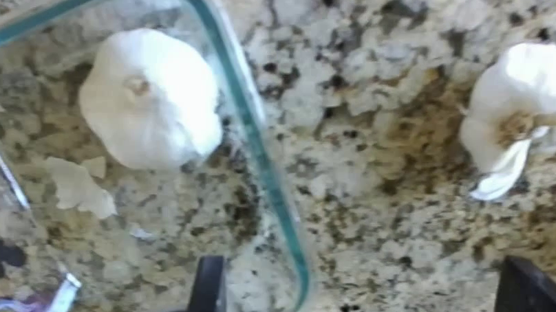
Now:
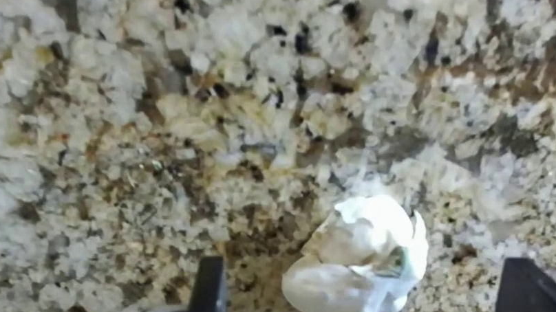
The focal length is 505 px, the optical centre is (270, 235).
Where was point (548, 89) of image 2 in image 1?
out of view
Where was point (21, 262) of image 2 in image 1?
[374, 223]
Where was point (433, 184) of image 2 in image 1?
out of view
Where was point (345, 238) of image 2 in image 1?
out of view
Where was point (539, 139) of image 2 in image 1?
out of view
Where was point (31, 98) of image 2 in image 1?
[413, 105]
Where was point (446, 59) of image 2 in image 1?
out of view
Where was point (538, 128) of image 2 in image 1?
out of view
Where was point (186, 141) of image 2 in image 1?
hidden
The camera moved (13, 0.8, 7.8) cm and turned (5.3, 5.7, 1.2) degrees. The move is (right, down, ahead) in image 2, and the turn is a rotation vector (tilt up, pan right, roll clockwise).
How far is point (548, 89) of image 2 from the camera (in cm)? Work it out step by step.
Same point in image 1: out of view, so can't triangulate
Depth by eye ≈ 19.1 cm
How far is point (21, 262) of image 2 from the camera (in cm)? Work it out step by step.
Same point in image 1: (374, 223)
Lens distortion: small
With the camera's turn undone = (374, 223) rotated by (-5.3, -5.7, -1.2) degrees = (323, 268)
Shift in x = 323 - 21 = 302 px
Pixels from centre = 323 - 270 = 53 px
Depth = (focal length * move right - pixels from centre * move ahead) / shift = (505 * 13 - 53 * 7.8) / 302 = (6565 - 413.4) / 302 = 6151.6 / 302 = 20.4 cm
